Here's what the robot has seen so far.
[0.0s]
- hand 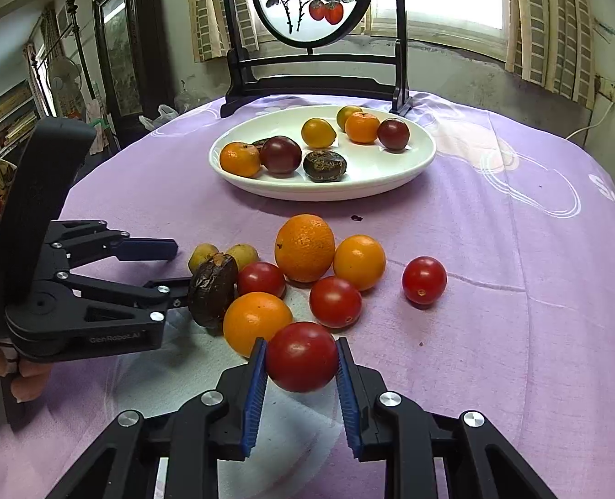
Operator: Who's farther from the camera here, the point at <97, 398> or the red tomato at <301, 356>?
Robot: That's the point at <97, 398>.
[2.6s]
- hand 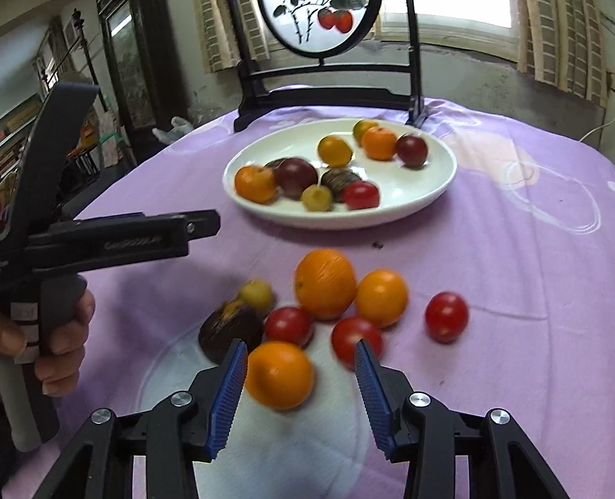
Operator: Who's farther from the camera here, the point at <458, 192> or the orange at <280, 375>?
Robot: The point at <458, 192> lies farther out.
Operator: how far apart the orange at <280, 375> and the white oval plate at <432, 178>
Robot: Close to 0.249m.
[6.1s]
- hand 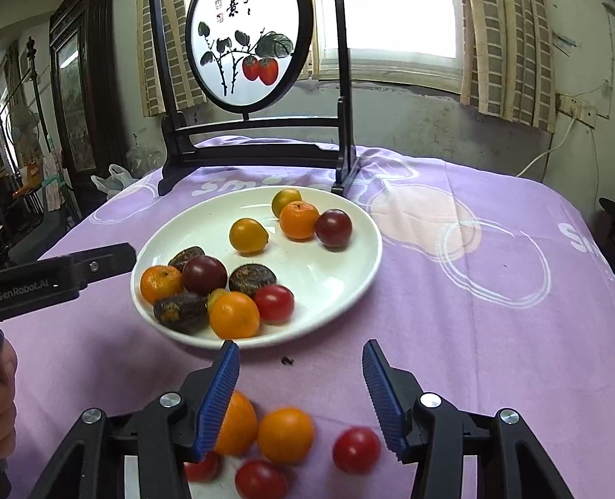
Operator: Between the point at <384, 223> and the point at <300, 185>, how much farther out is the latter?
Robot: I'd say 0.097m.
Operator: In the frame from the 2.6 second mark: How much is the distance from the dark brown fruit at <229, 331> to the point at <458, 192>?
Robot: Estimated: 0.260m.
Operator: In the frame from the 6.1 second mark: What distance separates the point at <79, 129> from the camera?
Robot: Approximately 1.102m.
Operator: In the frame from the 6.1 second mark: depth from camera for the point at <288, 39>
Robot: Maybe 0.299m.
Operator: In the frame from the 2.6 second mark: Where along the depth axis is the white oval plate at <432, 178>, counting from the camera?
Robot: I'd say 0.274m.
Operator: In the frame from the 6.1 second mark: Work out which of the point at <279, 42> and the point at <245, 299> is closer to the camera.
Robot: The point at <245, 299>, it seems.
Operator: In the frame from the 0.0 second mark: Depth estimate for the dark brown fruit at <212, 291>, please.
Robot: Close to 0.146m.
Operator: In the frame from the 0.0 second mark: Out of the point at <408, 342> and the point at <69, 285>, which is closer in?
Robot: Going with the point at <69, 285>.
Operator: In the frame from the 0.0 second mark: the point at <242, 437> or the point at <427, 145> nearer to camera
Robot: I'd say the point at <242, 437>.
